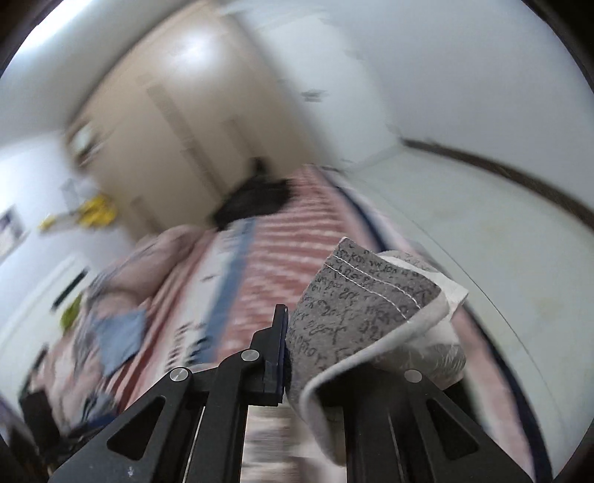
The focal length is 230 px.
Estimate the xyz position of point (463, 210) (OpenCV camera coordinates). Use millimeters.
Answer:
(955, -241, 998)

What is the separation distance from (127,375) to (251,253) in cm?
54.1

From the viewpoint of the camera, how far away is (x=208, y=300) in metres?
0.556

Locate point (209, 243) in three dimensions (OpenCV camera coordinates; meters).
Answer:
(-0.383, -0.046, 1.019)

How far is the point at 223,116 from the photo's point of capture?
1.608 meters

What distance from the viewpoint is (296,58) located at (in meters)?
1.761

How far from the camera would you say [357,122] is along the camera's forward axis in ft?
7.072

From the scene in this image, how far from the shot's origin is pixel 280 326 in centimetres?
9.9

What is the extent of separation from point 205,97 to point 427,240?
1.940 m

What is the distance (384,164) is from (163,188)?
2.213 meters

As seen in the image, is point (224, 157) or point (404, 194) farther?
point (224, 157)

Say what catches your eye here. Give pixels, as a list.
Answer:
- grey hem (364, 308)

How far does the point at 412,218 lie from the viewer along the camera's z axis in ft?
3.970

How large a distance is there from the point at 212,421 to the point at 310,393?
34mm

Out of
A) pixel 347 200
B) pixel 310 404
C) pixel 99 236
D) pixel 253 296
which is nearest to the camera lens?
pixel 310 404

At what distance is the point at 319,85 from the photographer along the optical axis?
193.9cm

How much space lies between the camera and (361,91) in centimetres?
196.1
